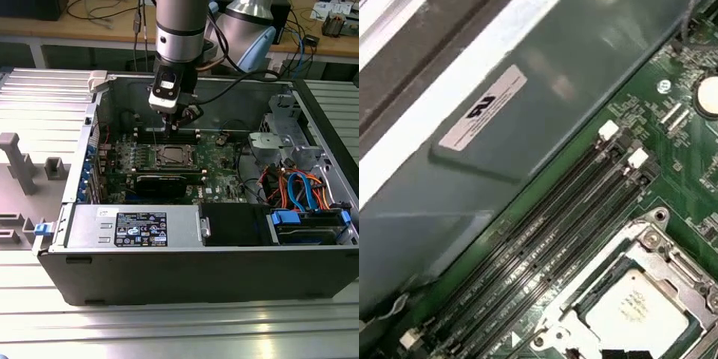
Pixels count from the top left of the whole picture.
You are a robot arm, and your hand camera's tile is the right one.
depth at point 411,117: 8.5 cm
depth at the cpu at pixel 636,307: 20.8 cm
depth at point 552,188: 22.4 cm
depth at point 496,206: 22.0 cm
depth at point 513,290: 22.7 cm
depth at point 633,334: 20.8 cm
point 611,307 depth estimate: 21.1 cm
